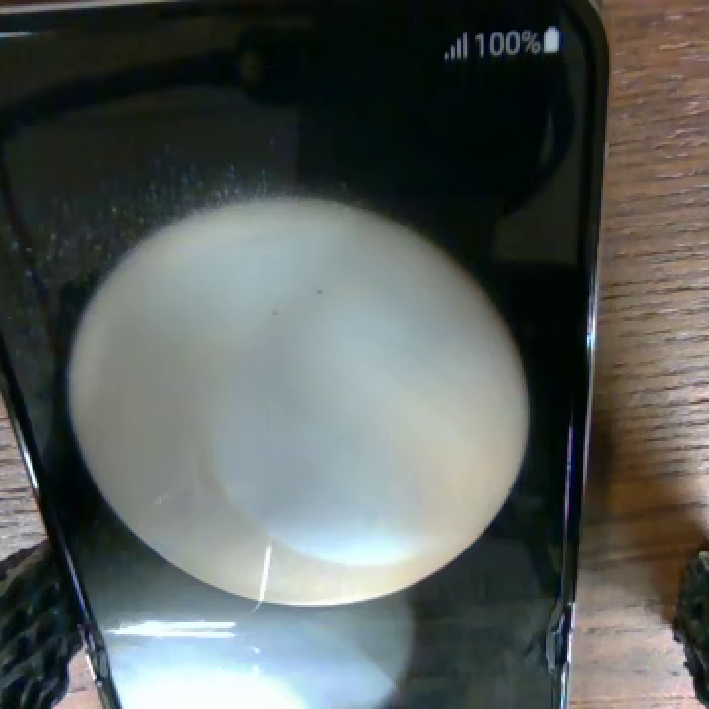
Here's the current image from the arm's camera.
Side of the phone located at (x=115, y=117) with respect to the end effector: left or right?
left

